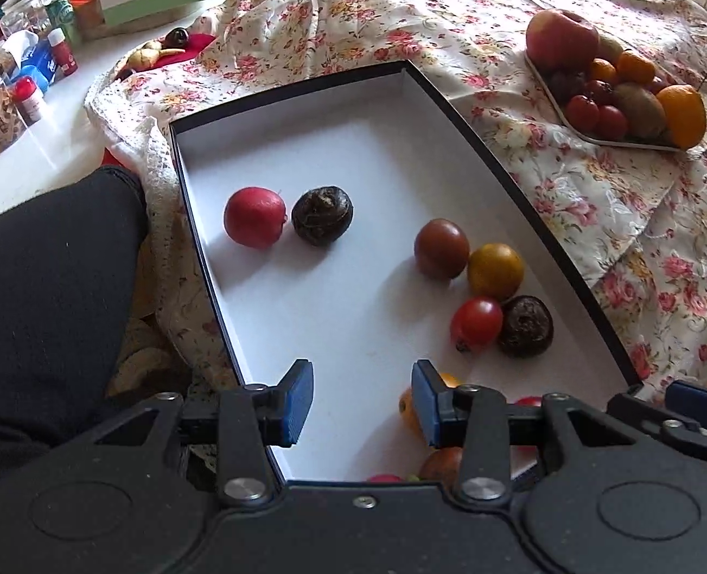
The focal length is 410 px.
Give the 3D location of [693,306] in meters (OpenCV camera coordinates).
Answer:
(0.256, 0.017, 0.226)

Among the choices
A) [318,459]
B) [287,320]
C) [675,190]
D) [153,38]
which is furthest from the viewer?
[153,38]

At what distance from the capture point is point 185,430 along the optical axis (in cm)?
9.0

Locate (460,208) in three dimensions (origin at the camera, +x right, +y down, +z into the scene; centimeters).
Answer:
(7.9, -5.9, 29.0)

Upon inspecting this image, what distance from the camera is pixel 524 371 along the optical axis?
0.240 metres

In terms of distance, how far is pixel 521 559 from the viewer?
0.144 ft

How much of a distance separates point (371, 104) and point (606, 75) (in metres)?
0.242

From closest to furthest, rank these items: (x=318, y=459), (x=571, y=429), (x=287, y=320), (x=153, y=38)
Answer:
(x=571, y=429), (x=318, y=459), (x=287, y=320), (x=153, y=38)

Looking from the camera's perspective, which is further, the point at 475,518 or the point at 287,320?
the point at 287,320

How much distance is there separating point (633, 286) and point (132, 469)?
296 millimetres

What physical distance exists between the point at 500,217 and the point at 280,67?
0.343 m

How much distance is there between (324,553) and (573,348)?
0.246m

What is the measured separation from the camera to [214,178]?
0.979ft

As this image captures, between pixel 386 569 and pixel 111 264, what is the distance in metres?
0.232

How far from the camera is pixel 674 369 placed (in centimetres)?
20.9

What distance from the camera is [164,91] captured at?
16.17 inches

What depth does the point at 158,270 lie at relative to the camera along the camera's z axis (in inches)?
11.32

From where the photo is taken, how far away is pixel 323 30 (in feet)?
1.371

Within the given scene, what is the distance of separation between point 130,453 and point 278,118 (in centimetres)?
30.4

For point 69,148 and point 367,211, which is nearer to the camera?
point 367,211

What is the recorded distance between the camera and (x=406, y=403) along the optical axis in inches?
8.30

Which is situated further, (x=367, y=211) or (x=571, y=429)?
(x=367, y=211)

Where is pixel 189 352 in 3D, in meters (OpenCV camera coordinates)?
(-0.112, 0.045, 0.258)
